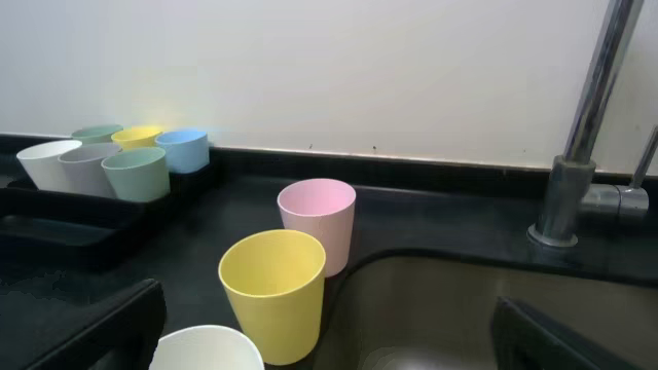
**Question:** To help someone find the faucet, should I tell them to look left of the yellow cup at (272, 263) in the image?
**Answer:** no

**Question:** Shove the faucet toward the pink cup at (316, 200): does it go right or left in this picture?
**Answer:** left

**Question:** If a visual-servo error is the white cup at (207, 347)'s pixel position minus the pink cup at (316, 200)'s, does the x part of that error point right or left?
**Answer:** left

